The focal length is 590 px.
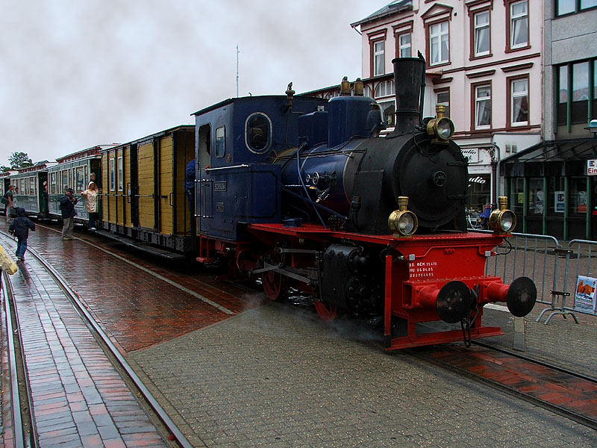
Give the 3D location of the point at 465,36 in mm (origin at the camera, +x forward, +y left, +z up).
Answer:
(23219, -6562, 7384)

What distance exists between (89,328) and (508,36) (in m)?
19.6

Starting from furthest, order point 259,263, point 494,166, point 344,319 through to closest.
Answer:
point 494,166
point 259,263
point 344,319

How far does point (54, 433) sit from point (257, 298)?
17.6ft

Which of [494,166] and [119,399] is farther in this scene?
[494,166]

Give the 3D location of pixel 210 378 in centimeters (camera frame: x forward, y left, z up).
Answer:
(542, 81, -142)

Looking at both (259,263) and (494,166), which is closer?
(259,263)

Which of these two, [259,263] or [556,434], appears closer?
[556,434]

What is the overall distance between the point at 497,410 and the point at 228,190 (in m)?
5.59

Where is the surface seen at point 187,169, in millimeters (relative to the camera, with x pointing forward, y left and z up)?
(11531, 2165, 1072)

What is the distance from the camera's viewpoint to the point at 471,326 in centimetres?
638

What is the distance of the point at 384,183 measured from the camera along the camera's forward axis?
20.9 feet

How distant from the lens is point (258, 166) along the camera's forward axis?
8.41 meters

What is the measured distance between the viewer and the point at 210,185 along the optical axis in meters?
10.0

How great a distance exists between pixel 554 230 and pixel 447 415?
17083 mm

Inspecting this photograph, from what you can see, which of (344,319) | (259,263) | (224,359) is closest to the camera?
(224,359)

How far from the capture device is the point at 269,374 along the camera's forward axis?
18.1ft

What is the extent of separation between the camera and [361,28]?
27.3 metres

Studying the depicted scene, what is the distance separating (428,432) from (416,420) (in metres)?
0.22

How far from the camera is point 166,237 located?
12.9 metres

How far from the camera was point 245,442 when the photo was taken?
4070 millimetres

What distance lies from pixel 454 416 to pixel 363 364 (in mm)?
1443

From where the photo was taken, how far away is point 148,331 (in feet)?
23.5
